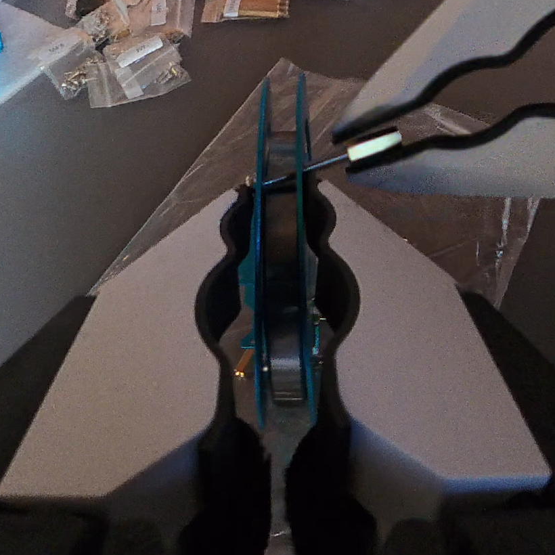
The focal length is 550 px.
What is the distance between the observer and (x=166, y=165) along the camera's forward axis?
301 mm

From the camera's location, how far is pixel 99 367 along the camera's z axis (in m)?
0.08

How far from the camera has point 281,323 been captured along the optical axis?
0.13 metres

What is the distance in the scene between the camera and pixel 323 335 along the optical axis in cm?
23.7

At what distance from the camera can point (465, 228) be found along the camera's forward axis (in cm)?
25.9

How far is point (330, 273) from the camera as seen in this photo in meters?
0.10

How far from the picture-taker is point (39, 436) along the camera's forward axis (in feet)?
0.24

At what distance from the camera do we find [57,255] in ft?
0.92
